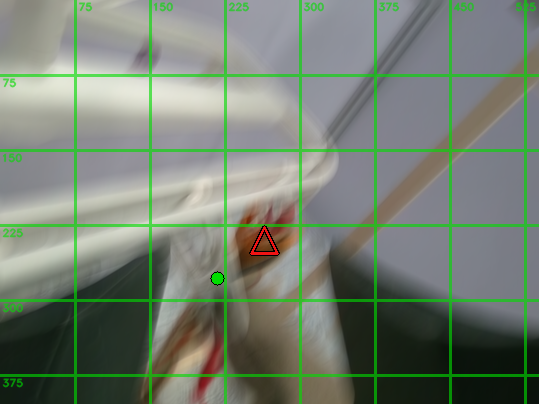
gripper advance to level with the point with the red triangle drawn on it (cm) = 3.7
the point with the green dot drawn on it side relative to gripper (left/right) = left
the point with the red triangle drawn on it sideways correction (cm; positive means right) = +0.9
